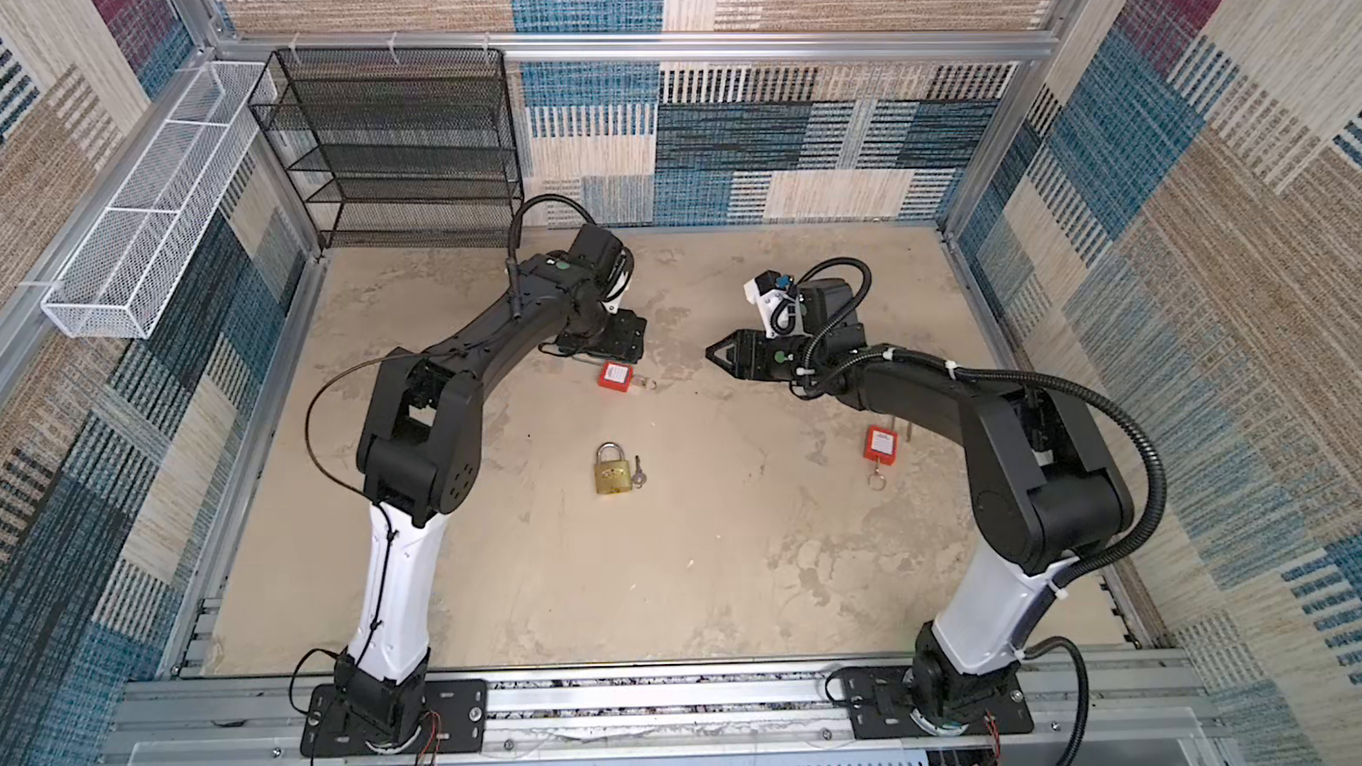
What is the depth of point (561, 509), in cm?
89.7
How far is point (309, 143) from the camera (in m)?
1.096
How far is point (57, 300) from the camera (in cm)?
64.4
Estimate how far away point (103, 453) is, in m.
0.744
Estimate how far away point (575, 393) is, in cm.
101.6
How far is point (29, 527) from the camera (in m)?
0.650
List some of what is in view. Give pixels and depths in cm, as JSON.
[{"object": "brass padlock", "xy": [612, 477], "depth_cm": 91.4}, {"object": "black wire mesh shelf rack", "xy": [384, 147], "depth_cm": 112.7}]
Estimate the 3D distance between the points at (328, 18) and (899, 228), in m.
1.044
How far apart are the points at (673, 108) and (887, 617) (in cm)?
78.9
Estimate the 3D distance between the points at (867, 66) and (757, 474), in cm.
65.1
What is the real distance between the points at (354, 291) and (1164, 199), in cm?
116.7
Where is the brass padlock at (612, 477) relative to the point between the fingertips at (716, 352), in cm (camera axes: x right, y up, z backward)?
-15.1, -16.7, 4.9
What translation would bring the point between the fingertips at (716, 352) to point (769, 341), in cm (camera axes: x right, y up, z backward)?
5.5, 2.2, 8.9
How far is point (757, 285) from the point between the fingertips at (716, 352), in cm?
11.9
